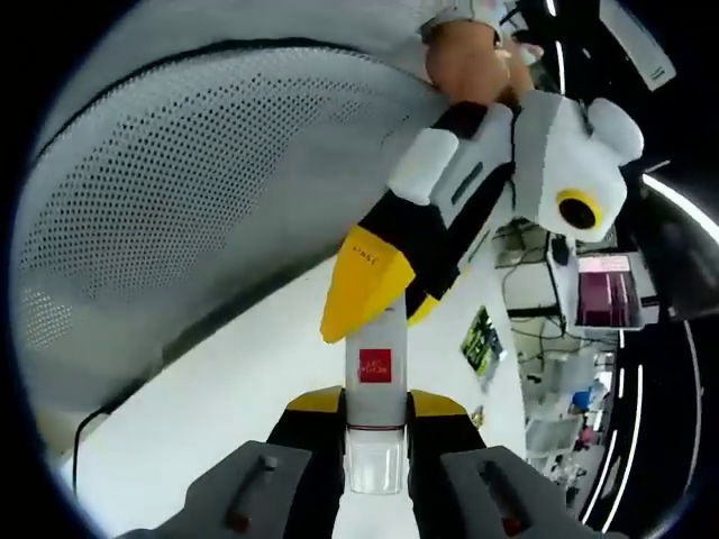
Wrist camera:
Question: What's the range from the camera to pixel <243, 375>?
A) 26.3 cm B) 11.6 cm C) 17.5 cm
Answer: C) 17.5 cm

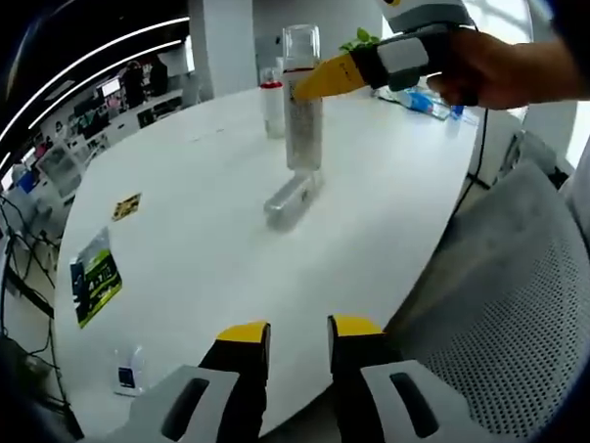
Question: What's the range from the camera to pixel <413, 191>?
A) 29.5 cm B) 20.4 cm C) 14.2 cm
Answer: A) 29.5 cm

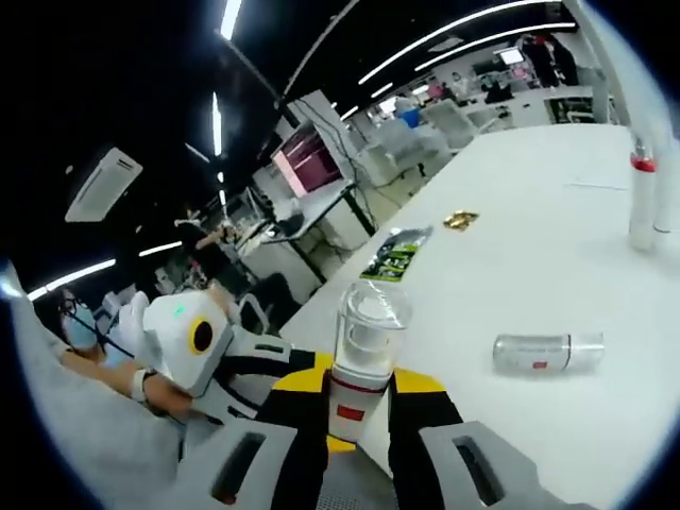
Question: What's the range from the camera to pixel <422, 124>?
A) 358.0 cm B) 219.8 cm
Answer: B) 219.8 cm

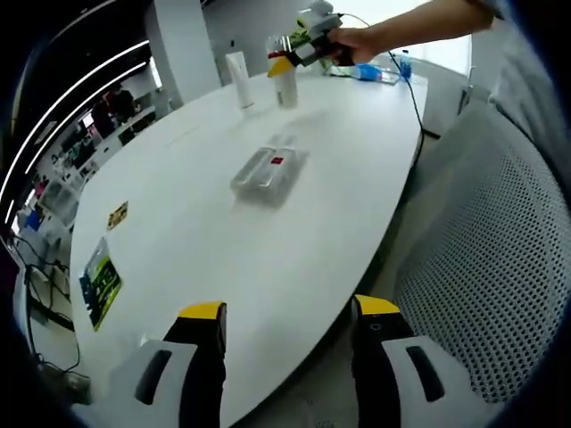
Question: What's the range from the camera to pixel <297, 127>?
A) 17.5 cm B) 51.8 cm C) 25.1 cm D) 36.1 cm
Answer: D) 36.1 cm

